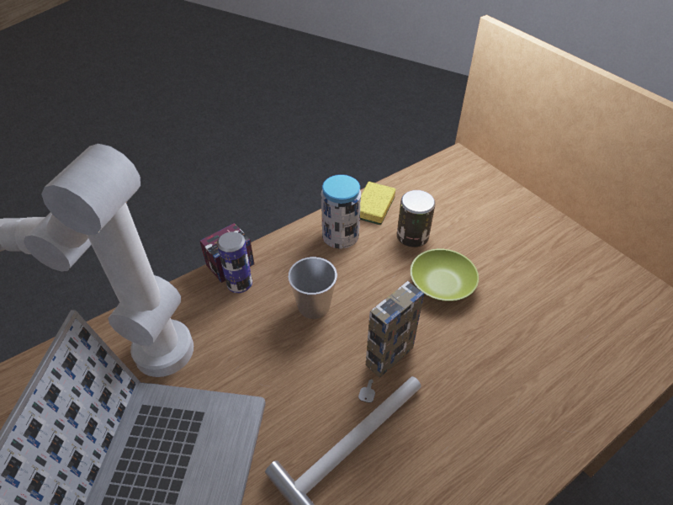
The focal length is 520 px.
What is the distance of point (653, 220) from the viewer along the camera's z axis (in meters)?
1.061

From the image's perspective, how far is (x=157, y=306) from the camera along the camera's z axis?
0.856m

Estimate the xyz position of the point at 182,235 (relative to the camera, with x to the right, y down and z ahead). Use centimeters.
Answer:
(-68.4, -7.6, 230.6)

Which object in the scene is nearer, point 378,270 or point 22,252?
point 378,270

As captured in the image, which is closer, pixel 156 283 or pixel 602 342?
pixel 156 283

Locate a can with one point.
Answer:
(415,218)

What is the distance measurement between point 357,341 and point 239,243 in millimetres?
293

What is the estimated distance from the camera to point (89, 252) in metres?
2.237

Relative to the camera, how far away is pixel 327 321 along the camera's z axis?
103.1 centimetres

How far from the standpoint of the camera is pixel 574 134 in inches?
44.26

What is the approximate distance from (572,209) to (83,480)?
1.117m

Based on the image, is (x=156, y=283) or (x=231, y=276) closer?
(x=156, y=283)

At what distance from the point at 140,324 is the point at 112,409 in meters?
0.154

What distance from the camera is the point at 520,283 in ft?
3.598

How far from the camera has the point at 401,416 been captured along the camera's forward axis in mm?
896

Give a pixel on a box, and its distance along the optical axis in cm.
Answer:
[393, 328], 85.3 cm

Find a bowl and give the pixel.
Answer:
(444, 274)

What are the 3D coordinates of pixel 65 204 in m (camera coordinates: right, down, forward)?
(-0.339, -0.060, 0.651)

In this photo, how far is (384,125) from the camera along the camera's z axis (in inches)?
113.56

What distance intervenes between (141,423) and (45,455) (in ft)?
0.577
